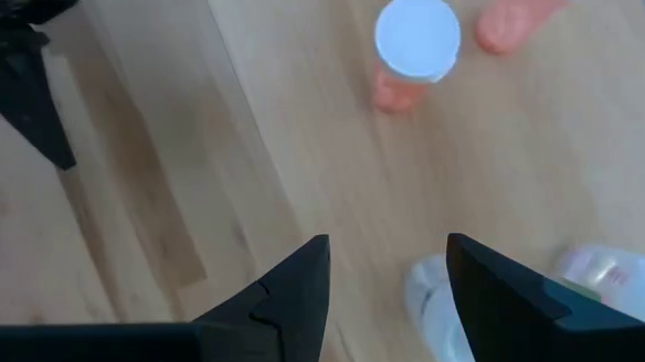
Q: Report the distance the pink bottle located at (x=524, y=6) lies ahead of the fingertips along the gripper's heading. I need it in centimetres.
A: approximately 4.9 centimetres
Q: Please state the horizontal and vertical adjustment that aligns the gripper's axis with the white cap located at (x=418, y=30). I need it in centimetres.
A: right 0.7 centimetres, up 6.2 centimetres
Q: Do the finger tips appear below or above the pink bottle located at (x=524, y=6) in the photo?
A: below
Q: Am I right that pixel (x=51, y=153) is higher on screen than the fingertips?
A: yes
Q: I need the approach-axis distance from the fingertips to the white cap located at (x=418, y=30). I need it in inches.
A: approximately 0.9 inches
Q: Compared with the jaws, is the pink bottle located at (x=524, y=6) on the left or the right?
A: right
